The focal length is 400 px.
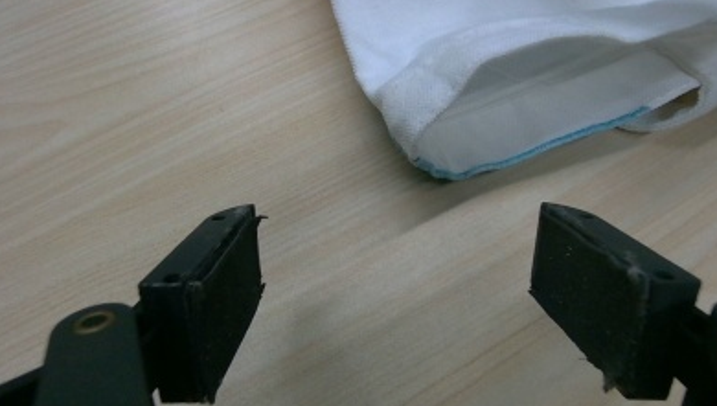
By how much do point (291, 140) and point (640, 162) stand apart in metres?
0.130

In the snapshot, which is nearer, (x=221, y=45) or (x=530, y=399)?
(x=530, y=399)

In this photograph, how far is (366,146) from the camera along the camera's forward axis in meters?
0.156

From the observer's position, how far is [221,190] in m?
0.155

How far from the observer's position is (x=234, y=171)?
0.158 metres

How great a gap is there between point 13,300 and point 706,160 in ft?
0.820

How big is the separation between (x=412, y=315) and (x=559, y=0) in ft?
0.512

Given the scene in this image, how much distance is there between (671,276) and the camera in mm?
65

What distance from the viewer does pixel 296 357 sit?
124 mm

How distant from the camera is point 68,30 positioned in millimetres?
208

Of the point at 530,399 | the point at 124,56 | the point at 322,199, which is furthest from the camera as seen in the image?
the point at 124,56

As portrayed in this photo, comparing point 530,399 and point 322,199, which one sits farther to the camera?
point 322,199

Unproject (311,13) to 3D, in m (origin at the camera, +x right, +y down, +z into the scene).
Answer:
(-0.023, -0.092, 0.193)

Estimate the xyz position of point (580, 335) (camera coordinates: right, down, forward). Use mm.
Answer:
(45, 27, 80)

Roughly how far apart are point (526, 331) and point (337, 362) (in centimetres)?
5.8

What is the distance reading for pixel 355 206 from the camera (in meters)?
0.145

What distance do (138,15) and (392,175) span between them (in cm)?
16.5

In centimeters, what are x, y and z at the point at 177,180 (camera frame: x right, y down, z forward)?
(-7.2, -0.9, 15.9)

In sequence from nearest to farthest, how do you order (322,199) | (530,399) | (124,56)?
(530,399) < (322,199) < (124,56)

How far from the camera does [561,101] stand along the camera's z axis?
15.4 centimetres

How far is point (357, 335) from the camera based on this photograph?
125mm

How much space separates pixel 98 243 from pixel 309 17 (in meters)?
0.135

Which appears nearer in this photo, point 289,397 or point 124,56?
point 289,397
